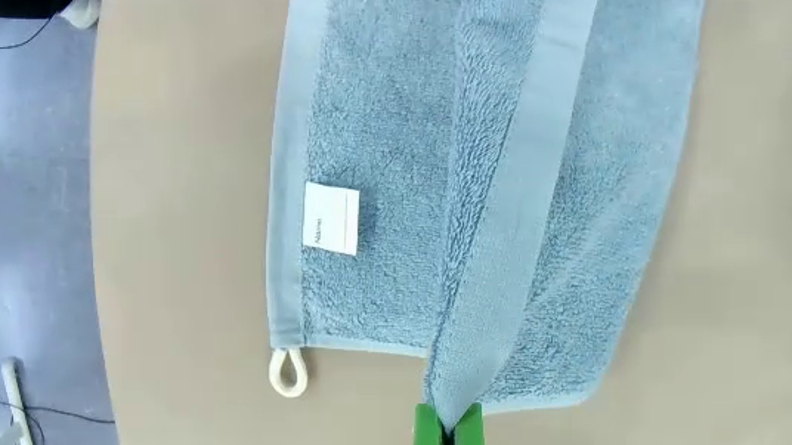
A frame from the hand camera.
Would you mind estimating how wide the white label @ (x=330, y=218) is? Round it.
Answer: 3 cm
